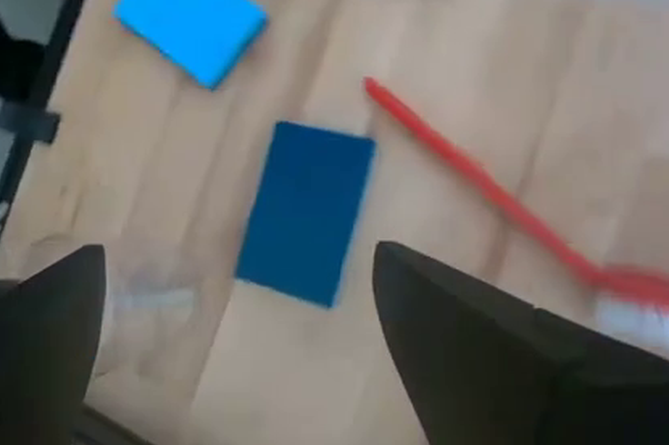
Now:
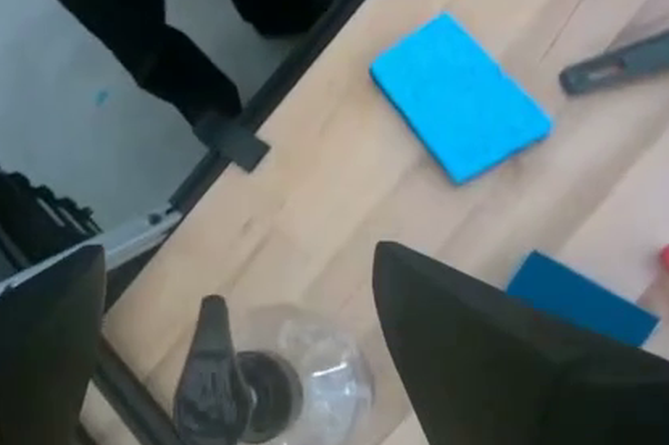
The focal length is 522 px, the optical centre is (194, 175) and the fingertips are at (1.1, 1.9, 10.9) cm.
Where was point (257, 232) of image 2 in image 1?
[73, 192]
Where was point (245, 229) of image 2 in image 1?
[63, 193]
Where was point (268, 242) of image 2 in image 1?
[84, 196]
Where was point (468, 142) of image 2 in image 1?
[207, 49]
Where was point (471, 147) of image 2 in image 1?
[211, 52]
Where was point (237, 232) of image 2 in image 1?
[58, 199]
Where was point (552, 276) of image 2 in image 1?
[296, 138]
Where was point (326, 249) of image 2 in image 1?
[132, 183]
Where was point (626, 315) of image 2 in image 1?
[353, 147]
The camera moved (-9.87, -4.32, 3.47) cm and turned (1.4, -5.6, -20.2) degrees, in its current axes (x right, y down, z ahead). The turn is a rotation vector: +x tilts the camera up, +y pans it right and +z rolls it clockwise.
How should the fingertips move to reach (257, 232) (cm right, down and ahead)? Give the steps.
In image 1: (73, 192)
Lens distortion: small
Corrected for the turn = (73, 192) rotated by (-1.4, 5.6, 20.2) degrees = (124, 171)
Shift in x = 124 - 257 = -133 px
Pixels from centre = 124 - 194 = -70 px
Depth = (focal length × move right - pixels from centre × move ahead) / shift = (522 × (-9.87) - (-70) × 3.47) / (-133) = (-5152.14 - (-242.9)) / (-133) = -4909.24 / (-133) = 36.9 cm
Right of the camera = (x - centre x) × depth / focal length = (257 - 194) × 36.9 / 522 = 4.5 cm
Down from the camera = (y - centre y) × depth / focal length = (232 - 175) × 36.9 / 522 = 4.0 cm
Offset = (right, down, depth) - fingertips = (4.5, 4.0, 36.9) - (1.1, 1.9, 10.9) = (3.4, 2.1, 26.0) cm
Between the fingers? no
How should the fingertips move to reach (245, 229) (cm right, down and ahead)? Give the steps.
In image 1: (63, 193)
Lens distortion: small
Corrected for the turn = (63, 193) rotated by (-1.4, 5.6, 20.2) degrees = (115, 168)
Shift in x = 115 - 245 = -130 px
Pixels from centre = 115 - 194 = -79 px
Depth = (focal length × move right - pixels from centre × move ahead) / shift = (522 × (-9.87) - (-79) × 3.47) / (-130) = (-5152.14 - (-274.13)) / (-130) = -4878.01 / (-130) = 37.5 cm
Right of the camera = (x - centre x) × depth / focal length = (245 - 194) × 37.5 / 522 = 3.7 cm
Down from the camera = (y - centre y) × depth / focal length = (229 - 175) × 37.5 / 522 = 3.9 cm
Offset = (right, down, depth) - fingertips = (3.7, 3.9, 37.5) - (1.1, 1.9, 10.9) = (2.6, 2.0, 26.6) cm
Between the fingers? no
